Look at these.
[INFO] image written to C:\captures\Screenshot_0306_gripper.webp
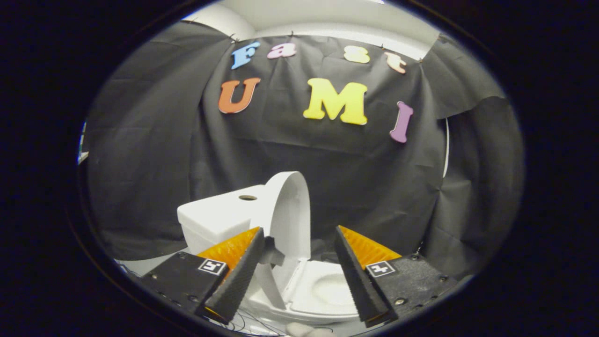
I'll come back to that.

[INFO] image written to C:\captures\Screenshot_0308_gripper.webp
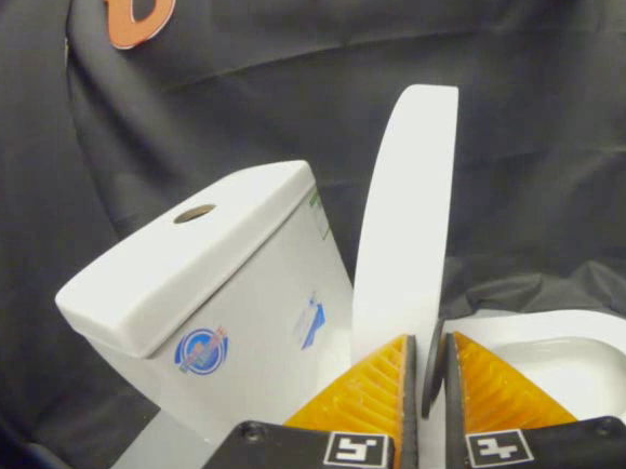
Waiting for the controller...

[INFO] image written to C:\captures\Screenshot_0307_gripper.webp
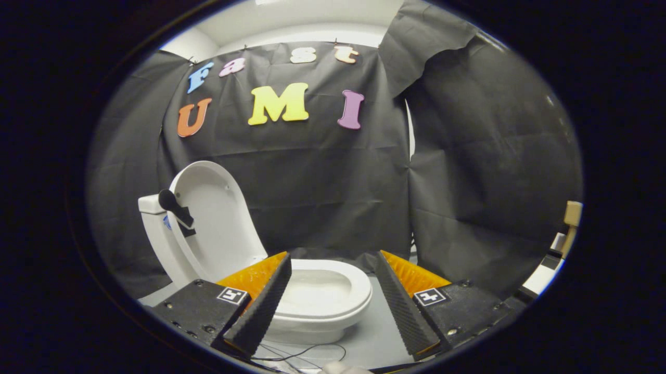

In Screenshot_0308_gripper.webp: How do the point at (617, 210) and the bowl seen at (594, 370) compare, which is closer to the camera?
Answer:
The bowl seen at (594, 370)
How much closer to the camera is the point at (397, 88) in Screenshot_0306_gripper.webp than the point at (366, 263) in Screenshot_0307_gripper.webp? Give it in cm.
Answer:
36.4 cm
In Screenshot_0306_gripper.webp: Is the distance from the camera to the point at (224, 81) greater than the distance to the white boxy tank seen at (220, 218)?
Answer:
Yes
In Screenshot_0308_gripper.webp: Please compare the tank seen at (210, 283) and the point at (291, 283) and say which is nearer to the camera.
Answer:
The tank seen at (210, 283)
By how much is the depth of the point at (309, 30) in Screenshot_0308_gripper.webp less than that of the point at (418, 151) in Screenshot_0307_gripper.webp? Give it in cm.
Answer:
14.2 cm
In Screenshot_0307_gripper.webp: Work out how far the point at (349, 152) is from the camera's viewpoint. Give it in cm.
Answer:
103.5 cm
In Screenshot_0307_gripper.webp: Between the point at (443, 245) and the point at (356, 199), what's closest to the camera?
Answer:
The point at (443, 245)
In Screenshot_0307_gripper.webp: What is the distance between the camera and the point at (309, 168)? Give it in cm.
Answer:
101.5 cm
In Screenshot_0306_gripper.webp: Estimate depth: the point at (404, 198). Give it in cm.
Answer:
85.0 cm
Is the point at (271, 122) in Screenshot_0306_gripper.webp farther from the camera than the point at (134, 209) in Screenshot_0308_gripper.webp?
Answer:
No
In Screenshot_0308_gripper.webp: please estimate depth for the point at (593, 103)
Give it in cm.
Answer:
62.6 cm
